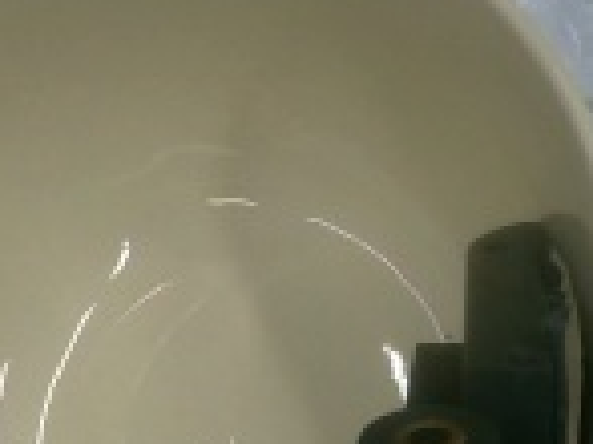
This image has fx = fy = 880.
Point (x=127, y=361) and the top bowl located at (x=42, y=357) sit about 0.013m from each other.
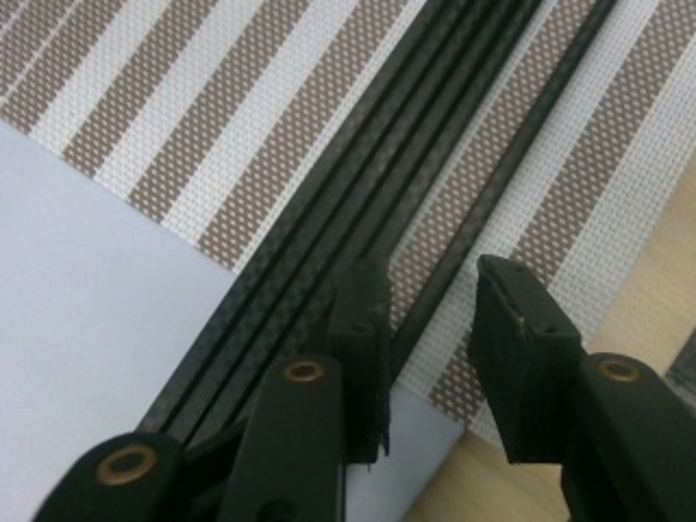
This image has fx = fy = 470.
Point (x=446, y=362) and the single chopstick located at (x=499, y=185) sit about 0.045m from each other.
